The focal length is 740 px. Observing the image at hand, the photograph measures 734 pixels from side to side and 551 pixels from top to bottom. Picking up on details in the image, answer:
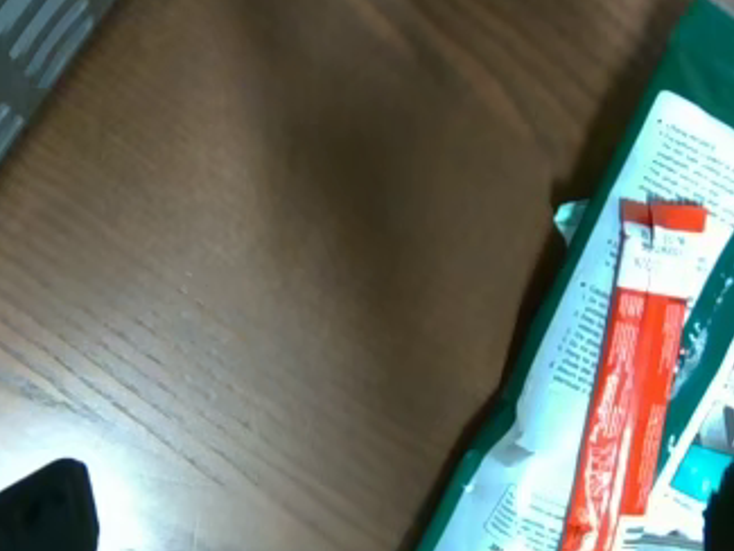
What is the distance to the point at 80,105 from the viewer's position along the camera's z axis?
0.267 metres

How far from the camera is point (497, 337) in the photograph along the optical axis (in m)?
0.296

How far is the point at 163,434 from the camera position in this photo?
0.273 meters

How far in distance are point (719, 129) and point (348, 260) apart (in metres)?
0.147

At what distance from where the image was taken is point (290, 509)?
0.282 meters

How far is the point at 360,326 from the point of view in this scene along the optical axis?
0.286 metres

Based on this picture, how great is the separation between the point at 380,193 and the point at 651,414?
0.131 metres

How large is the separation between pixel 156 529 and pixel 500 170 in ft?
0.620

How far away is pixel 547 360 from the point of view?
270 mm

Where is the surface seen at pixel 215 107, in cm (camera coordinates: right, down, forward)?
(-5.7, -6.3, 27.5)

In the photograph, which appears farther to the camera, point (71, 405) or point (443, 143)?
point (443, 143)

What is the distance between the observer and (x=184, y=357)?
0.274 m

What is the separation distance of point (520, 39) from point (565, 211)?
0.075 meters

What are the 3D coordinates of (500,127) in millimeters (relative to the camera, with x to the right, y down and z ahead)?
(55, -60, 296)

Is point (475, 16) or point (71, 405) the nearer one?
point (71, 405)

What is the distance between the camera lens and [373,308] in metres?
0.287

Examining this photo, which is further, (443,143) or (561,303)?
(443,143)

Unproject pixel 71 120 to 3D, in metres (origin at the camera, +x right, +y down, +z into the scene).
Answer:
(-0.107, -0.056, 0.266)

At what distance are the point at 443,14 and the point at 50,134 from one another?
15.7cm

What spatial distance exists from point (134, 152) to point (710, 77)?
0.215 meters

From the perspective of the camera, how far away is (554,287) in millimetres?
275
